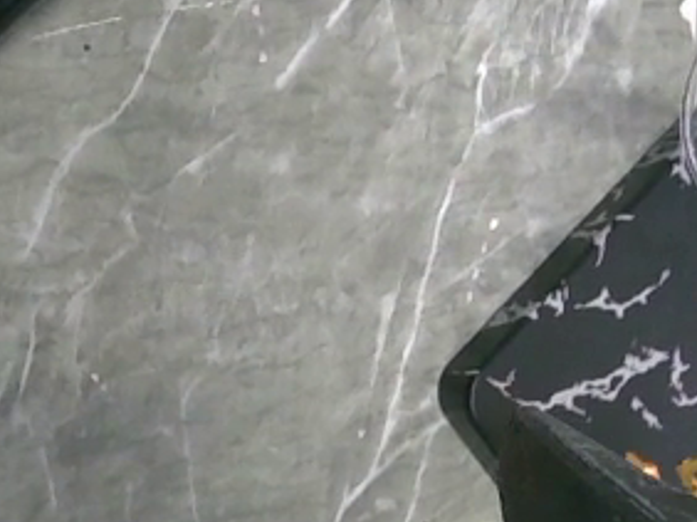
Estimate depth: the surface at (421,122). Answer in a sentence. The surface at (421,122) sits about 14.2 inches away.
distance from camera to the surface at (191,176)? Tell me briefly. 12.5 inches.
How much distance lies between the surface at (448,369) and the surface at (280,261), point to point? Tell me briefly. Straight line: 3.1 inches.
I'd like the distance from the camera to the surface at (404,444). Tell me briefly. Maybe 14.2 inches.
